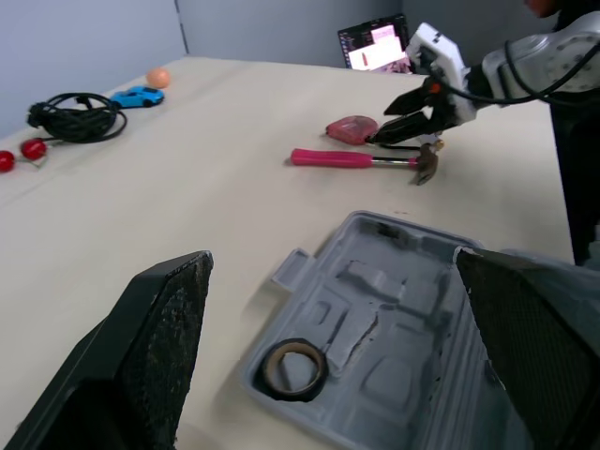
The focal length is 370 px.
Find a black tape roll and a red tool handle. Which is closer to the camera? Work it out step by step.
Black tape roll: pixel (291, 346), depth ≈ 24.5 cm
Red tool handle: pixel (303, 157), depth ≈ 45.2 cm
Compare the depths: 24.5 < 45.2
Closer to the camera: black tape roll
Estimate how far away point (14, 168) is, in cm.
50.6
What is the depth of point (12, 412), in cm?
23.3
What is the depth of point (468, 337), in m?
0.241
